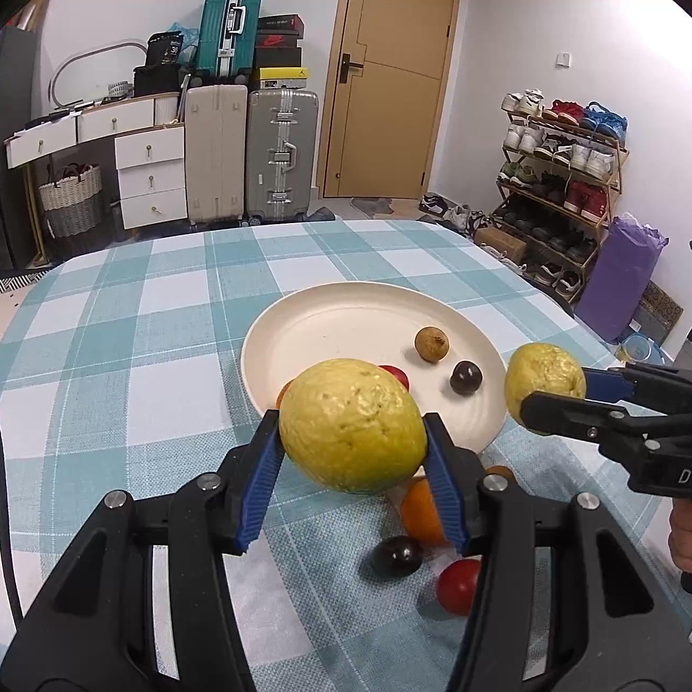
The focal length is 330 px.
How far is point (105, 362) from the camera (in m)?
0.251
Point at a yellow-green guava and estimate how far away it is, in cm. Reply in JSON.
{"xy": [353, 426], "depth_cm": 9.6}
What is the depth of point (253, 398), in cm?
21.4
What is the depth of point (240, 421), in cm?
23.4
